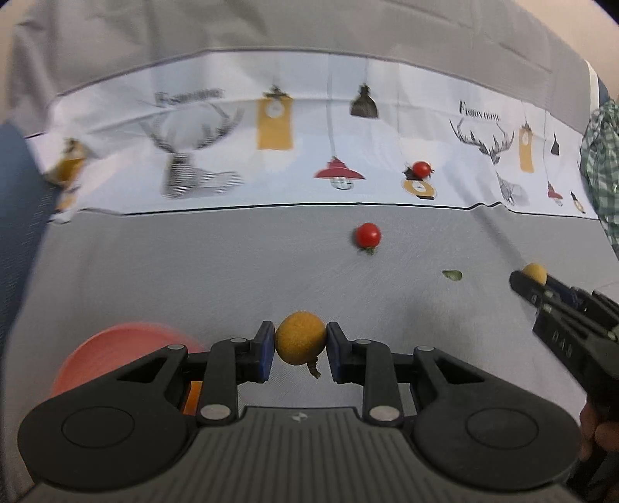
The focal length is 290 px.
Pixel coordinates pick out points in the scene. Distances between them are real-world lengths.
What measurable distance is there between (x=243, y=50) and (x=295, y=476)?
1.654 ft

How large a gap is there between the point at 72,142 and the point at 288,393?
0.49 meters

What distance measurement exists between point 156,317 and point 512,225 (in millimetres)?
564

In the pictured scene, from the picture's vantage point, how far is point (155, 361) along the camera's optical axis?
0.275 feet

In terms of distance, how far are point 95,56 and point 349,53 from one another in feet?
1.44

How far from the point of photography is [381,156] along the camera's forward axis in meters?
0.48

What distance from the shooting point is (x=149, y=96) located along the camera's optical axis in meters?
0.38

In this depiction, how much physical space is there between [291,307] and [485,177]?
45.5 cm

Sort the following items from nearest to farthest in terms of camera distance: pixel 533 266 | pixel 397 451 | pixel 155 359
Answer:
pixel 397 451 < pixel 155 359 < pixel 533 266

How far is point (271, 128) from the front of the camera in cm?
46.0

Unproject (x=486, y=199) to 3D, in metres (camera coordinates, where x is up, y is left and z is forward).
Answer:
(0.108, -0.337, 0.439)

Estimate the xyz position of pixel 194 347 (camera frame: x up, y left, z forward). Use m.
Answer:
(-0.082, 0.099, 0.244)

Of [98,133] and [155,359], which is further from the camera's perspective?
[98,133]

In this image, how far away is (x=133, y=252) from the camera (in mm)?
324

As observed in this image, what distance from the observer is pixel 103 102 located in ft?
1.15

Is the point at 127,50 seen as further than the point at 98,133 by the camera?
No

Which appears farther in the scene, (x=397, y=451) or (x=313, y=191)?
(x=313, y=191)

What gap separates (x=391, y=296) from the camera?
326mm

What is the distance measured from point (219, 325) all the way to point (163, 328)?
0.200ft

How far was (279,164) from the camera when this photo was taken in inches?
17.41

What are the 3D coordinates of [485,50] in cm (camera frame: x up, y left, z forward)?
(46.8, -41.4, 41.8)

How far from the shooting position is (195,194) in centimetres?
39.4

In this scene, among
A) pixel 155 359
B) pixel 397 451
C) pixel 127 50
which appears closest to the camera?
pixel 397 451
